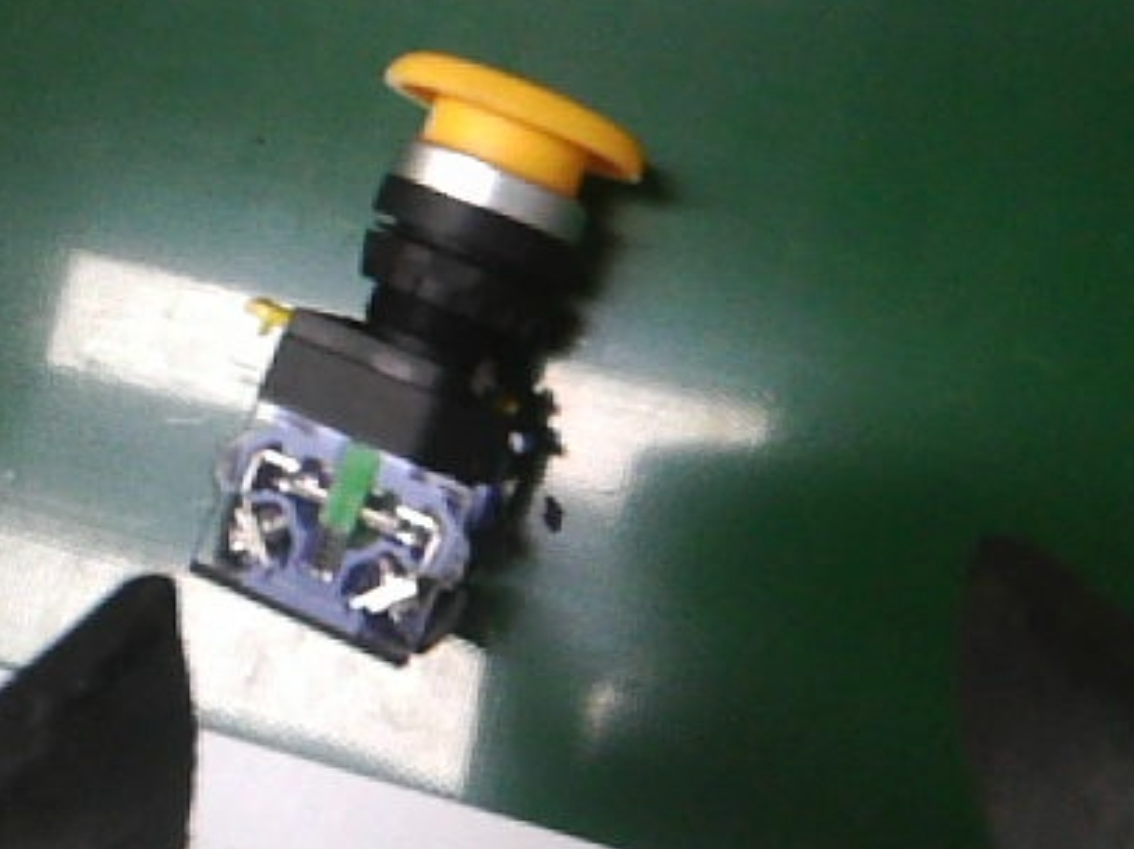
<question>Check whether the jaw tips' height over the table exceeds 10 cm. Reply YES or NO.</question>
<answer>NO</answer>
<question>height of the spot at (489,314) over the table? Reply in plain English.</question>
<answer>It's 2.9 cm up.</answer>
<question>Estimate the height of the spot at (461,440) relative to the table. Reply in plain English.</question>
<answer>Its height is 3.0 cm.</answer>
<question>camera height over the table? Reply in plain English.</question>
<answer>It's 20.1 cm up.</answer>
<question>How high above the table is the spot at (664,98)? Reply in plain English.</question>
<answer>Its height is 0.0 cm.</answer>
